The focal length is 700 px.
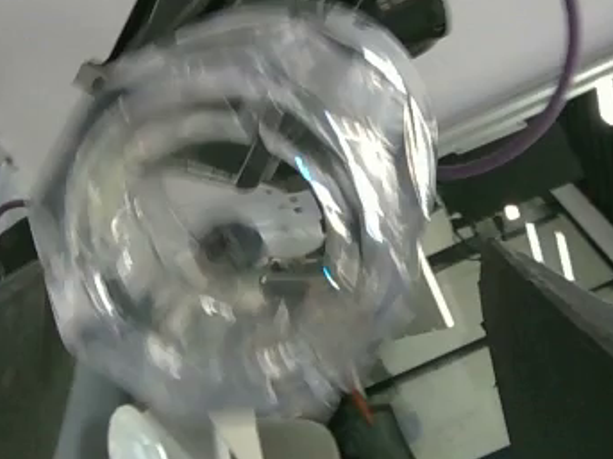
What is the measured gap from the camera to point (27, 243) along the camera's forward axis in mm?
494

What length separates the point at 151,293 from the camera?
0.137 metres

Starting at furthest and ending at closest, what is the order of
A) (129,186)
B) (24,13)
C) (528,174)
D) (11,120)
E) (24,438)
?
(528,174) → (11,120) → (24,13) → (129,186) → (24,438)

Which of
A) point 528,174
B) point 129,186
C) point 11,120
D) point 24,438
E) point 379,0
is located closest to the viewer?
point 24,438

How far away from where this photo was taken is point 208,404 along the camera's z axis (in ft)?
0.456

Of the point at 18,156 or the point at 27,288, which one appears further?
the point at 18,156

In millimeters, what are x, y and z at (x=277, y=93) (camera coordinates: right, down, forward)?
(-6, -26, 134)

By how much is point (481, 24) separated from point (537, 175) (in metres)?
0.314

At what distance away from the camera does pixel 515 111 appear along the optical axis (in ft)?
2.921

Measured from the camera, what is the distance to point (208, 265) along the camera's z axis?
13.9cm

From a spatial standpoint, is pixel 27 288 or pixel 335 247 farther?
pixel 335 247

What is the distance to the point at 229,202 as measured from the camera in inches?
5.47

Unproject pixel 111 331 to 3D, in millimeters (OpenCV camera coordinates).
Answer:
(-37, 19, 134)

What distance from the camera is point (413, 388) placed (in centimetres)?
463.6

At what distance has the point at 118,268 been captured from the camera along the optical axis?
0.135 m

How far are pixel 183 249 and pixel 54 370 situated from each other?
0.032 m

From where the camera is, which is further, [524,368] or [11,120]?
[11,120]

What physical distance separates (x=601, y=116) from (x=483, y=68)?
378.5 cm

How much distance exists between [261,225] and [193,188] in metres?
0.015

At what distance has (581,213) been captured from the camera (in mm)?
4926

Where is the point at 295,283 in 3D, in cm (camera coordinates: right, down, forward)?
(-0.2, 1.0, 14.1)

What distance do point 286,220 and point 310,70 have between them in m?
0.030

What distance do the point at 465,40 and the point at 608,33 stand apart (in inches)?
7.51
